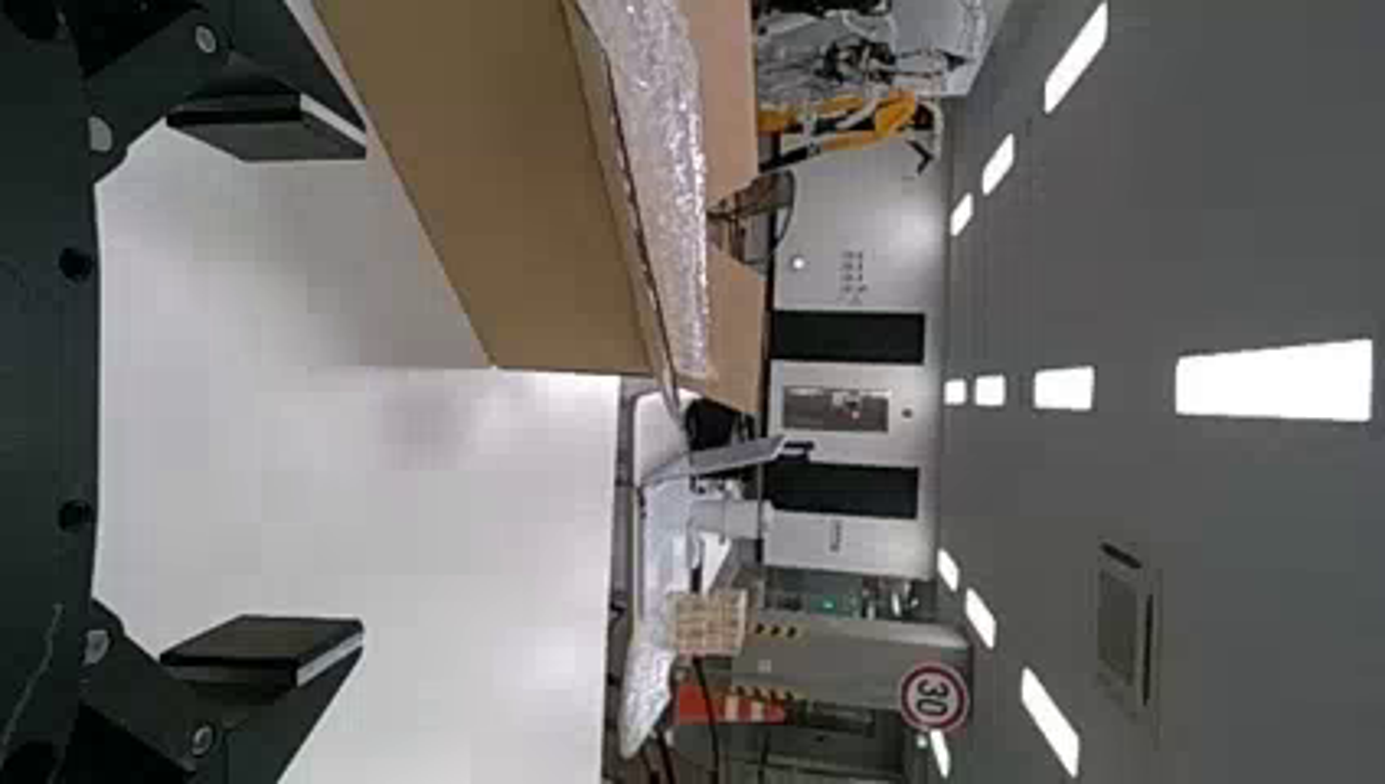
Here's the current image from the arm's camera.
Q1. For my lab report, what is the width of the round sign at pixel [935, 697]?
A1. About 42.6 centimeters.

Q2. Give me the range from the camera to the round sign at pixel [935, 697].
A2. The round sign at pixel [935, 697] sits about 472.9 centimeters away.

